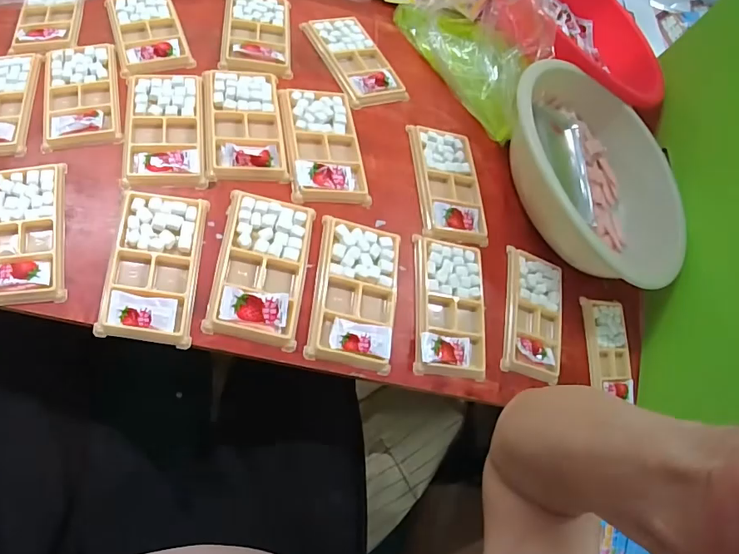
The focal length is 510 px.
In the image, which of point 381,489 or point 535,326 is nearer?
point 535,326

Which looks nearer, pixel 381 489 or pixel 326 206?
pixel 326 206

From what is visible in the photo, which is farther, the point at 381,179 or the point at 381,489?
the point at 381,489

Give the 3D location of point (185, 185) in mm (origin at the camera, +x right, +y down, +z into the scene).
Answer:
(-164, -86, 443)

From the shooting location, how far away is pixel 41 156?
0.404 m

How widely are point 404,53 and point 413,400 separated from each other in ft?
2.326

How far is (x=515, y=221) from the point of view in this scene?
1.930 ft

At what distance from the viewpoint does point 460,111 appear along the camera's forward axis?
615mm

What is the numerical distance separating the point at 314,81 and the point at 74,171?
0.282m

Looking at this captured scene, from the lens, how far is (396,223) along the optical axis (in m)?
0.522

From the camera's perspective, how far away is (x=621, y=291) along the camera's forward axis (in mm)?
611

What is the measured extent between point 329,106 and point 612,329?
1.387 feet

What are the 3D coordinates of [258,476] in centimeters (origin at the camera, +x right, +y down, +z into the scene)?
(-10.2, 19.4, 46.5)

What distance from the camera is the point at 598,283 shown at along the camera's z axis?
1.986ft

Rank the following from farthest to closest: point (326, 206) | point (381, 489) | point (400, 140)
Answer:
point (381, 489) → point (400, 140) → point (326, 206)

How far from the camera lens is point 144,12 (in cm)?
49.5

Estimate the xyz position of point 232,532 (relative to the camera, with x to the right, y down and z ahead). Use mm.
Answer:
(-106, 216, 383)

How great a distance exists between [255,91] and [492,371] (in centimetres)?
37.4

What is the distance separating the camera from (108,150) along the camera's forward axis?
0.427 m

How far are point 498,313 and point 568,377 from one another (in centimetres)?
11.5

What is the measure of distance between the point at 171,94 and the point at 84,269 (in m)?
0.203

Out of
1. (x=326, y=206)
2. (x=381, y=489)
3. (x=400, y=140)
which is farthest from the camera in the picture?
(x=381, y=489)

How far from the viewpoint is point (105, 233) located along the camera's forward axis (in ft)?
1.321
